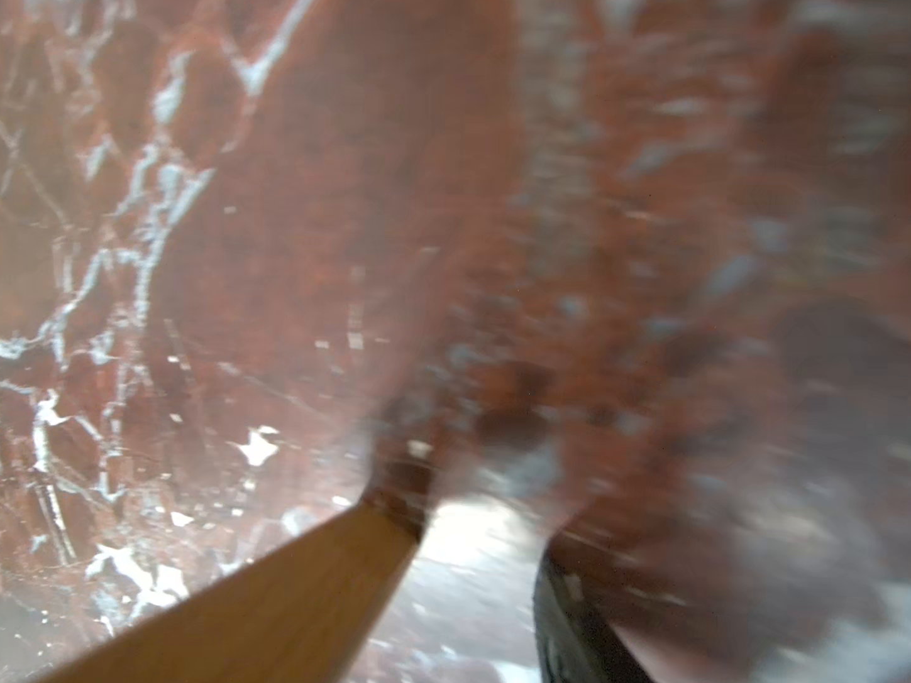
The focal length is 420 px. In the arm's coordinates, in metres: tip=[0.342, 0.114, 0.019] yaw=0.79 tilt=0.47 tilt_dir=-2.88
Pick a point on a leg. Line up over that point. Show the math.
Leg: pixel (246, 613)
Going straight down, the gripper lands at: (413, 574)
Gap right in the picture ≈ -0.014 m
Gap up in the picture ≈ 0.016 m (measured parallel to the ground, though from here the point appears below the landing spot)
Picture right, in the arm's axes = (cos(yaw), sin(yaw)) = (cos(0.79), sin(0.79)) = (0.704, 0.710)
Picture up, in the arm's axes = (-sin(yaw), cos(yaw)) = (-0.710, 0.704)
Move = gap right × picture right + gap up × picture up = -0.014 × (0.704, 0.710) + 0.016 × (-0.710, 0.704) = (-0.021, 0.001) m
New position = tip + move = (0.342, 0.114) + (-0.021, 0.001) = (0.321, 0.115) m
Length of the move = √((-0.021)² + 0.001²) = 0.021 m
Lined up to begin with (within 0.02 m)? 0.021 ≥ 0.02, so no
